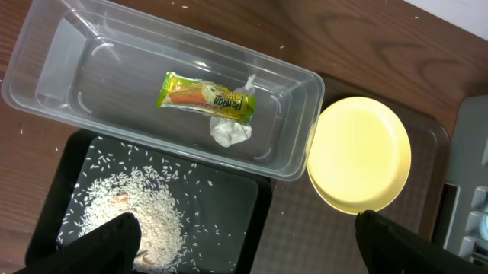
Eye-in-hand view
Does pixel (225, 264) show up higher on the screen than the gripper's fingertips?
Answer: No.
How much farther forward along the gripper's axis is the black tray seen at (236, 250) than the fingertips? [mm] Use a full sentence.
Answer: Measured along the approach axis, the fingertips are short of the black tray seen at (236, 250) by 188 millimeters.
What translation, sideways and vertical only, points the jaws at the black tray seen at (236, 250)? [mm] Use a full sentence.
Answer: The planar move that aligns the end effector with the black tray seen at (236, 250) is 13 millimeters to the left and 244 millimeters down.
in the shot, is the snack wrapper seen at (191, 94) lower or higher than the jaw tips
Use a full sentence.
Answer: In the shot, the snack wrapper seen at (191, 94) appears higher than the jaw tips.
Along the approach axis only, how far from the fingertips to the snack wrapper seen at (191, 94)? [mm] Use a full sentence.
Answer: The along-axis distance from the fingertips to the snack wrapper seen at (191, 94) works out to 258 millimeters.
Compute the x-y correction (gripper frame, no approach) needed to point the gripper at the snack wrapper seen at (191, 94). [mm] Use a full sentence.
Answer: To center the snack wrapper seen at (191, 94) on the tool axis, the gripper moves 74 millimeters to the left and 24 millimeters down.
